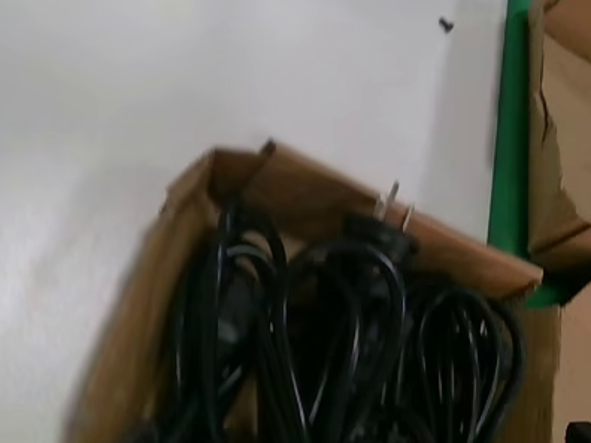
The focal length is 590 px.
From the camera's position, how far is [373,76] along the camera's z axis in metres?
0.396

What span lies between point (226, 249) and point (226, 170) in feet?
0.126

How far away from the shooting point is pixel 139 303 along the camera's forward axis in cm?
24.5

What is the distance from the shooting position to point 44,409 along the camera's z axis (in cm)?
24.7

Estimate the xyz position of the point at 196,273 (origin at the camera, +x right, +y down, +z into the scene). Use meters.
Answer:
(-0.045, 0.024, 0.272)

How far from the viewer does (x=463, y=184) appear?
396 mm

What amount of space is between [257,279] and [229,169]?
2.20 inches

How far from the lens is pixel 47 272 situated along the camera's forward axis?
26.6 centimetres

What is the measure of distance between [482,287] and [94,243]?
21.3 centimetres

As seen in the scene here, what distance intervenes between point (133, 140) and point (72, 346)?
107 millimetres

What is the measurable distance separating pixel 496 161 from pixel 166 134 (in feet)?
0.775

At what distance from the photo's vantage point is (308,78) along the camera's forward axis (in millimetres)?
372

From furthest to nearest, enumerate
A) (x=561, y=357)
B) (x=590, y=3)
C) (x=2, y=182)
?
(x=590, y=3) → (x=561, y=357) → (x=2, y=182)

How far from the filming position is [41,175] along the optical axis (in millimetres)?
279

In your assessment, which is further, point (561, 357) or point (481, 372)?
point (561, 357)

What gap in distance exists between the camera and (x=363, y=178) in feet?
1.186

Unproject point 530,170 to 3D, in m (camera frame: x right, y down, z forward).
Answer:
(0.161, -0.035, 0.392)

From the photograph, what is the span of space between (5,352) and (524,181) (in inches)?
13.11

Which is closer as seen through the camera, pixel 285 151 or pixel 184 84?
pixel 285 151

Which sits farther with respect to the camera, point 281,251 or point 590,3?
point 590,3

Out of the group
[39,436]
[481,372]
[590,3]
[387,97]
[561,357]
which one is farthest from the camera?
[590,3]

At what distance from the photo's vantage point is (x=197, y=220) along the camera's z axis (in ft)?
0.923

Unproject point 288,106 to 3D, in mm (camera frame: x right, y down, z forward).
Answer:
(-4, -71, 356)
